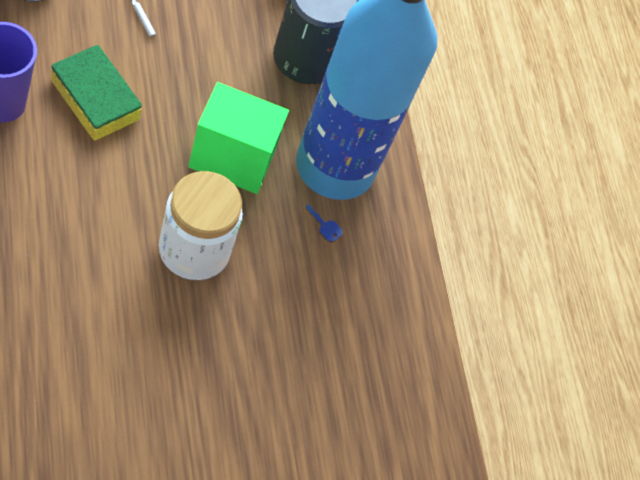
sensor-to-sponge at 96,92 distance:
1.32 metres
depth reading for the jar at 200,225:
1.19 metres
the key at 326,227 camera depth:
1.33 metres
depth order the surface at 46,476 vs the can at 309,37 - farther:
The can at 309,37
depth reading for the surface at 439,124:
2.35 metres
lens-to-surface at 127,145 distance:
1.33 metres
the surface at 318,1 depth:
1.33 metres
